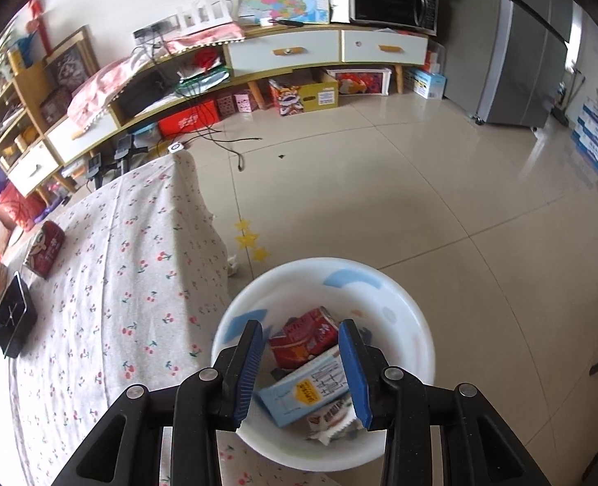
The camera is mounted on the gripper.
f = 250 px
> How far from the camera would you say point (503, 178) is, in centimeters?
74 centimeters
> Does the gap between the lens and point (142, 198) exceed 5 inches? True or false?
true
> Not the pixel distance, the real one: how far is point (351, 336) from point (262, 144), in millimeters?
900 millimeters
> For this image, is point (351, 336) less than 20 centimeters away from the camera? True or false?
true
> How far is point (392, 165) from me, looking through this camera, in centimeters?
77 centimeters
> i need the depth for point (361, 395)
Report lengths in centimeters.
7 centimeters
